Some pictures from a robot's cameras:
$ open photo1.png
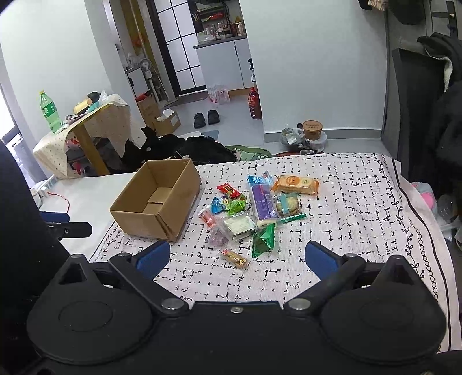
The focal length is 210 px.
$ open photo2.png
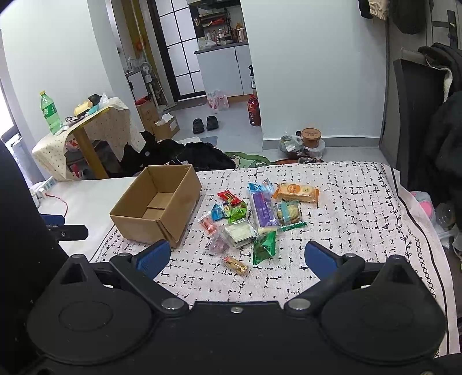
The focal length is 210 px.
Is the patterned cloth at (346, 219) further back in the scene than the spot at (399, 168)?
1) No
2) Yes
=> 1)
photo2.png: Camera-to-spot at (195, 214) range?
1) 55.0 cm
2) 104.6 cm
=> 1)
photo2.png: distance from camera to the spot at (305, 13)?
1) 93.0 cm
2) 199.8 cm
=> 1)
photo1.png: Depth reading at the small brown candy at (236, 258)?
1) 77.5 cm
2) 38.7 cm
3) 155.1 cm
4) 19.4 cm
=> 2)
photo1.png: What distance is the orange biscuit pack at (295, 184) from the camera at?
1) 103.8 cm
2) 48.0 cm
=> 2)
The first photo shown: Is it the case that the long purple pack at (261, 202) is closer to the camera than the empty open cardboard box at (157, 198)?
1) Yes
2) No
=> 1)
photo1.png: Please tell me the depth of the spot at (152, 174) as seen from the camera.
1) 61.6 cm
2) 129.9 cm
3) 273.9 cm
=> 1)
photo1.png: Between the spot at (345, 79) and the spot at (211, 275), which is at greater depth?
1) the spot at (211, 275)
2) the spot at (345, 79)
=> 2)
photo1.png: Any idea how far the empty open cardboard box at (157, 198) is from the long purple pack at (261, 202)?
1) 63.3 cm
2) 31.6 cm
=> 2)
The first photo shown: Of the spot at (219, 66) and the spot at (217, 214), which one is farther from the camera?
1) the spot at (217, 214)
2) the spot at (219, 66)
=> 2)
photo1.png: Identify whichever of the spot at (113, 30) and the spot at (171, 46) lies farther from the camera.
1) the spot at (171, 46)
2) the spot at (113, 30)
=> 1)
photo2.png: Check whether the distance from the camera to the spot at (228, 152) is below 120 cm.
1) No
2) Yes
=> 1)
